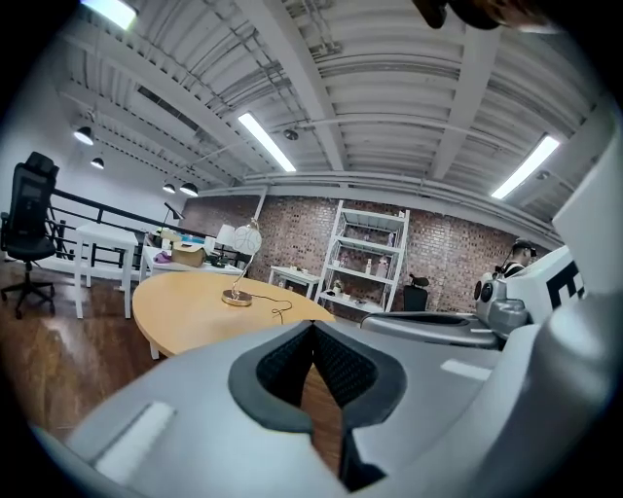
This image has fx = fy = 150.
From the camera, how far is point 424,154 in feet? About 5.6ft.
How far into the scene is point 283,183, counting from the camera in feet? About 11.1ft.
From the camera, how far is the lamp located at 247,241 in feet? About 1.9ft.
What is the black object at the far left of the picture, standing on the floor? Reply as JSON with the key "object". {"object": "office chair"}
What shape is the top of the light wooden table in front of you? The tabletop is rounded.
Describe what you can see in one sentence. Beyond my gripper is a room with a wooden floor, a brick wall and a white beamed ceiling, furnished with a light wooden table holding a lamp, white tables, a white shelving unit and a black office chair.
